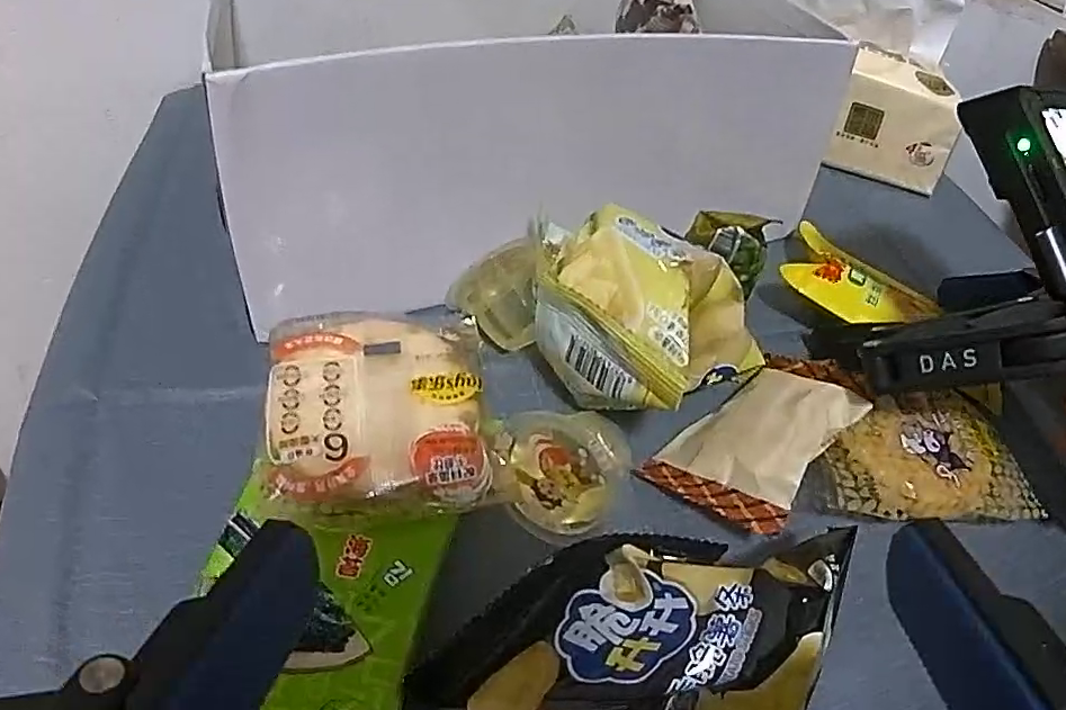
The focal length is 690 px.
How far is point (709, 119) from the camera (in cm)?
28.9
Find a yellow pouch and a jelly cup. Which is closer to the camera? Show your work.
Yellow pouch: pixel (833, 282), depth ≈ 30.5 cm
Jelly cup: pixel (558, 472), depth ≈ 21.2 cm
Comparison: 21.2 < 30.5
Closer to the camera: jelly cup
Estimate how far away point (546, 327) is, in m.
0.240
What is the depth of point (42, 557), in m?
0.171
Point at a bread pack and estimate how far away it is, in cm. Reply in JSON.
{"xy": [373, 423], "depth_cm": 20.4}
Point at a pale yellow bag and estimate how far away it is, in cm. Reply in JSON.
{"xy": [632, 311], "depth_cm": 22.9}
